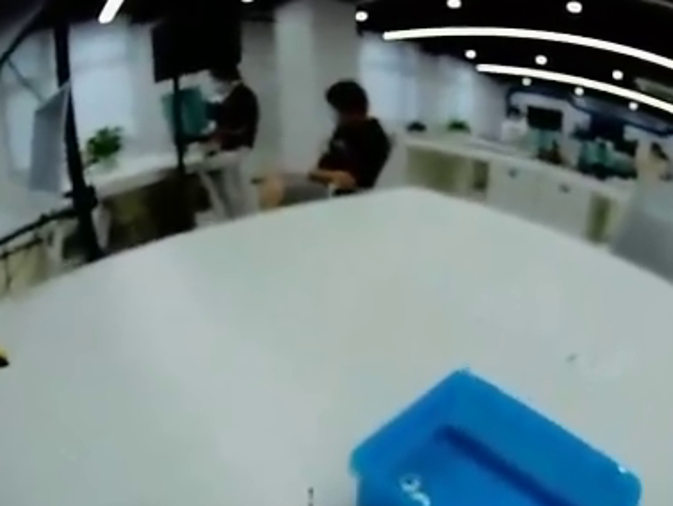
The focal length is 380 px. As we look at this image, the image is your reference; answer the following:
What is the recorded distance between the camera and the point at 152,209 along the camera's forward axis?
2366 mm

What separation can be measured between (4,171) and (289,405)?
4.240 metres

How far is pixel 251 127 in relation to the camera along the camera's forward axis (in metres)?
2.386

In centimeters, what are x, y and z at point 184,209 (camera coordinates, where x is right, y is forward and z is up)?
(-93.7, 223.2, 30.3)

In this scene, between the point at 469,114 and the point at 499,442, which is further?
the point at 469,114

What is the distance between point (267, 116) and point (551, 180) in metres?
3.197

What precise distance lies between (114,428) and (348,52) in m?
3.965

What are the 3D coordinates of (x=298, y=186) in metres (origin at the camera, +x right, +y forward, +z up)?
(-0.209, 2.113, 0.381)

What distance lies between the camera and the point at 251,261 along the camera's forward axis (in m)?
0.589

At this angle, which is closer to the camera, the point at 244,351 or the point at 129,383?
the point at 129,383

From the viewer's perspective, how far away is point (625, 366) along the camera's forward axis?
351 mm

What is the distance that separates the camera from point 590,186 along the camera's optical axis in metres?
1.986

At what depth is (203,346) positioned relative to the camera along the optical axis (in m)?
0.370

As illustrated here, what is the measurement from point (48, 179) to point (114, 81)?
3.609 metres

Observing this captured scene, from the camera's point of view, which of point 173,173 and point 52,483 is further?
point 173,173

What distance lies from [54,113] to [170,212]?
1.836 metres

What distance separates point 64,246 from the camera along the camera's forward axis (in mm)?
1774

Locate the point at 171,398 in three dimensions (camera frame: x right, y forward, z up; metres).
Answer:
(-0.147, 0.294, -0.125)

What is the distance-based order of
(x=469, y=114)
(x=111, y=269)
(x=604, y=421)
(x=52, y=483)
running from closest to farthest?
(x=52, y=483) → (x=604, y=421) → (x=111, y=269) → (x=469, y=114)

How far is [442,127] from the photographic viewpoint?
4.801 meters

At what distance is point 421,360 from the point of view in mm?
358

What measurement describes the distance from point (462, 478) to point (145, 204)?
2.601m

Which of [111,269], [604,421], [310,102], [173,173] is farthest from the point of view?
[310,102]
